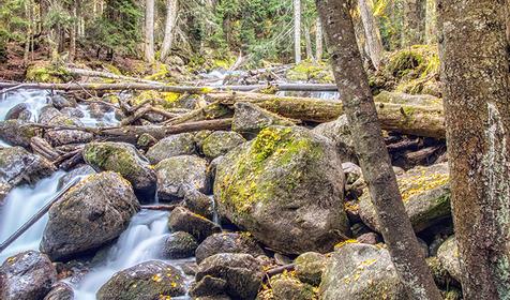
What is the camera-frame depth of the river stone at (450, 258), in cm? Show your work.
Edge pixels: (452, 235), (459, 281)
Real size parallel to the image plane ≈ 40.3 cm
Size in the image = √((459 − 452)² + (281 − 235)²) = 47 px
Focal length ≈ 420 px
Distance from the camera = focal length × real size ÷ size in the image = 420 × 40.3 ÷ 47 = 360.1 cm
